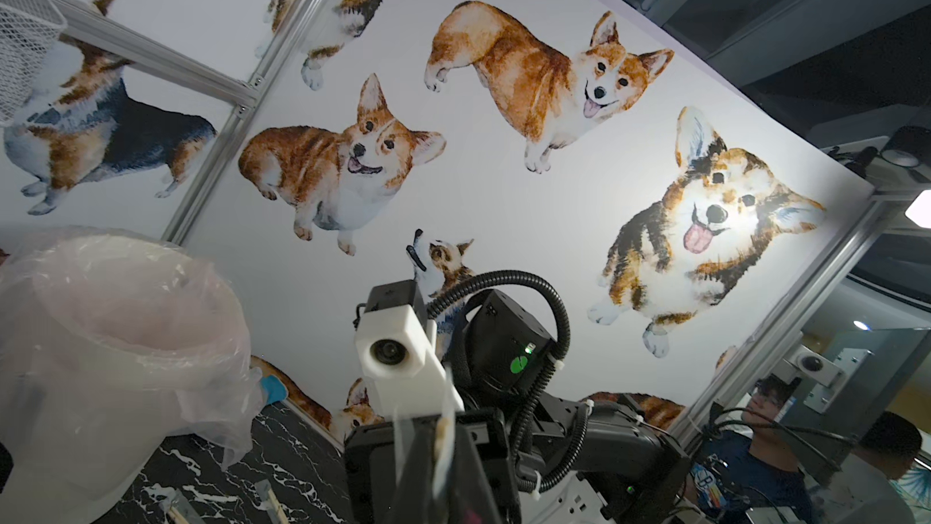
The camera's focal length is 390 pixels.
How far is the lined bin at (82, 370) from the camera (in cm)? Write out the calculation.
Actual size ≈ 23.8 cm
Edge pixels: (31, 234), (131, 483)
Size in pixels = √((131 − 31)² + (483 − 234)²) = 268 px
Distance = focal length × actual size / size in pixels = 390 × 23.8 / 268 = 34.6 cm
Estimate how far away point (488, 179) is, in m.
0.743
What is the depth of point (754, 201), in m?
0.672
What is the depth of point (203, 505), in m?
0.508
